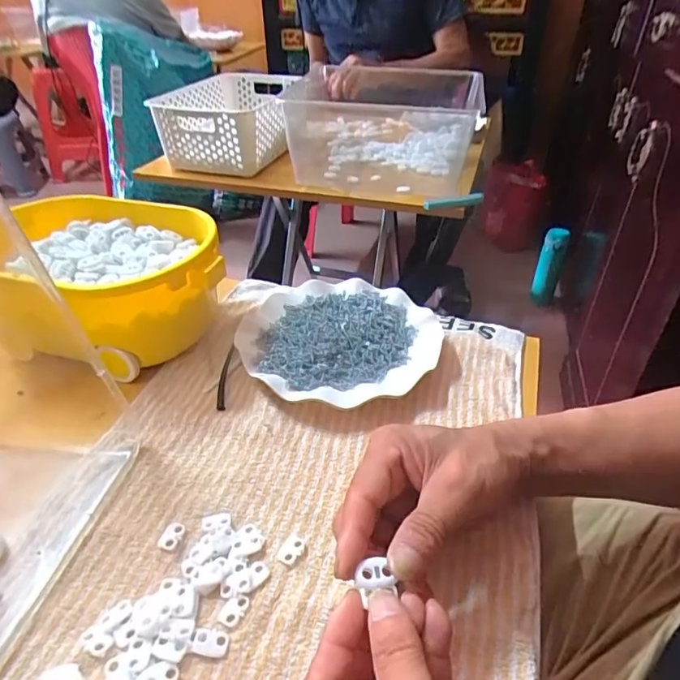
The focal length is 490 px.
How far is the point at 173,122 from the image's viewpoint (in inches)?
33.06

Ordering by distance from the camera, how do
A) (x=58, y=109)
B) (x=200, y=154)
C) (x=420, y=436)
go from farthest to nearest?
(x=58, y=109)
(x=200, y=154)
(x=420, y=436)

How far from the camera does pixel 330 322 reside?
485 mm

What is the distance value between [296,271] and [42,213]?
0.907m

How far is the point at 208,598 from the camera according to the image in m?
0.294

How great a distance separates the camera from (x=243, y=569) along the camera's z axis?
0.305 m

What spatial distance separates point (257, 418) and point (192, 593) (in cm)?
14.4

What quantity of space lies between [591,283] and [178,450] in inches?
55.57

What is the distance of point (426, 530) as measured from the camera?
25.7 cm

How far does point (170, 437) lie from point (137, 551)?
94 millimetres

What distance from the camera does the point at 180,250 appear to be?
0.485 meters

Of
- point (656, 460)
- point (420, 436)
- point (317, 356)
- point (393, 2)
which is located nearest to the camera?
point (420, 436)

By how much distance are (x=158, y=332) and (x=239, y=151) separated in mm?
510

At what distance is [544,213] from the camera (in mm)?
1719

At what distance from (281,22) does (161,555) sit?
74.59 inches

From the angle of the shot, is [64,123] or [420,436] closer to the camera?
[420,436]

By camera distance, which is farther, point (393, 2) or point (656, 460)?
point (393, 2)

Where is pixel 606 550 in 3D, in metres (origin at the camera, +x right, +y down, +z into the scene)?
(0.211, 0.166, 0.389)

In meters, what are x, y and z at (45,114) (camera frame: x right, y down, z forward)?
(-1.408, -1.082, 2.356)

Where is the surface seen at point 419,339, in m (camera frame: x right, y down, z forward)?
(0.075, 0.000, 0.467)

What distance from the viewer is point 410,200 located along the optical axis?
81.3 cm

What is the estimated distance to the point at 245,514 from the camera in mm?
337

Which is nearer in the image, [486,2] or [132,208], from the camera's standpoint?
[132,208]
